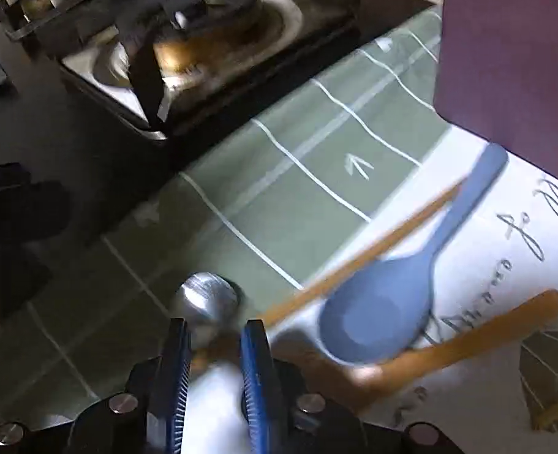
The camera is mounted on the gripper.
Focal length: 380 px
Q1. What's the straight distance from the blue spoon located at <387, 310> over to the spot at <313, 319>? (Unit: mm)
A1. approximately 30 millimetres

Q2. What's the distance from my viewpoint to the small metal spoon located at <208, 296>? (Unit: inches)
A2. approximately 5.7 inches

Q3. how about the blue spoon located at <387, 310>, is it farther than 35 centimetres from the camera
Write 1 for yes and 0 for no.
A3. 0

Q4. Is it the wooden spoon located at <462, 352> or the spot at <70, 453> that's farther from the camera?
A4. the wooden spoon located at <462, 352>

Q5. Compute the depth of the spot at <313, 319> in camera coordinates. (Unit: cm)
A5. approximately 14.6 centimetres

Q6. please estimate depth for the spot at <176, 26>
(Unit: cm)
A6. approximately 24.7 centimetres

